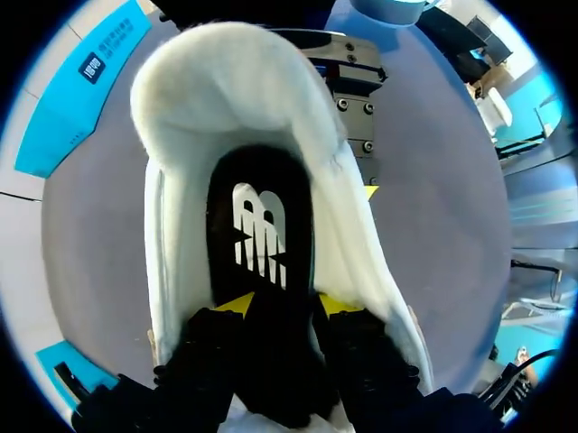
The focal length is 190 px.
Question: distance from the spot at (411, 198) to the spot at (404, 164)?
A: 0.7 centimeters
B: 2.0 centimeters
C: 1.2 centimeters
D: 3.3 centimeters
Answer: D

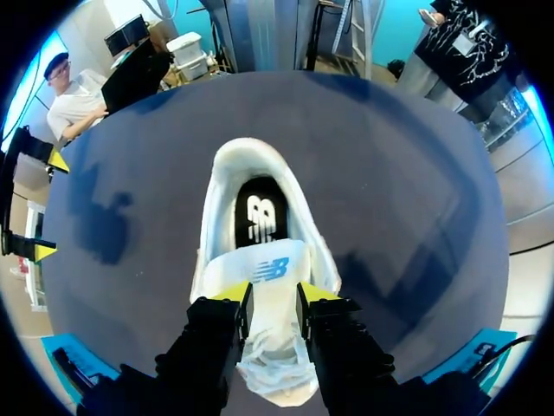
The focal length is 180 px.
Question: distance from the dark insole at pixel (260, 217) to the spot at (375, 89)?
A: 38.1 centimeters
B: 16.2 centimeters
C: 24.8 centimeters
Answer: A

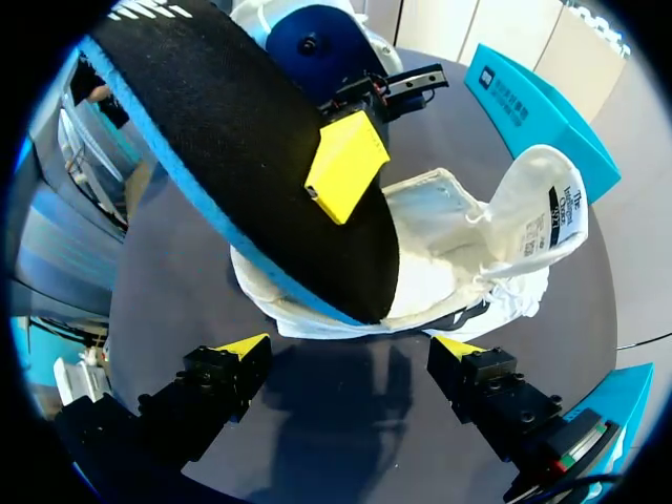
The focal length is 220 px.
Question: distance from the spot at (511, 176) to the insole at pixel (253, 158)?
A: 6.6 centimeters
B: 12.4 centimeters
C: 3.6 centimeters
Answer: B

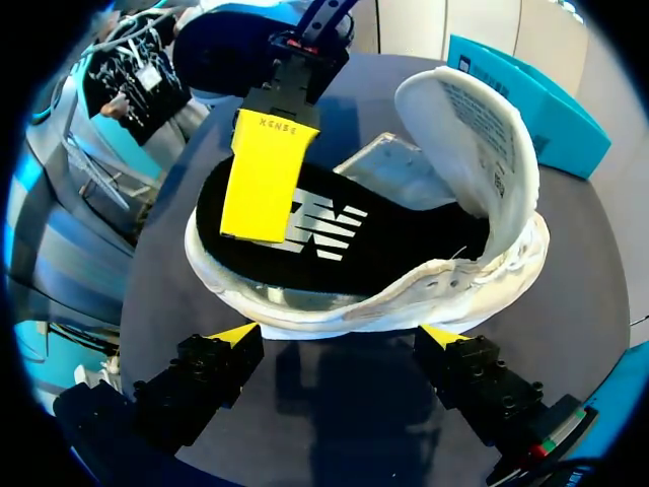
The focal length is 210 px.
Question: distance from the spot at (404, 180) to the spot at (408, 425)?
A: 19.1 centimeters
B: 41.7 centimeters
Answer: A

